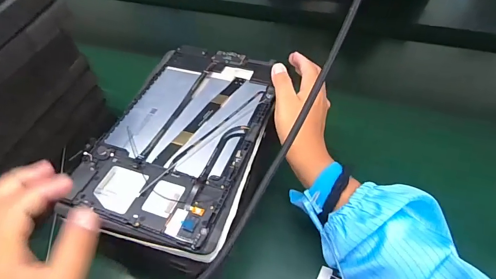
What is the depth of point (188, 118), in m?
0.339
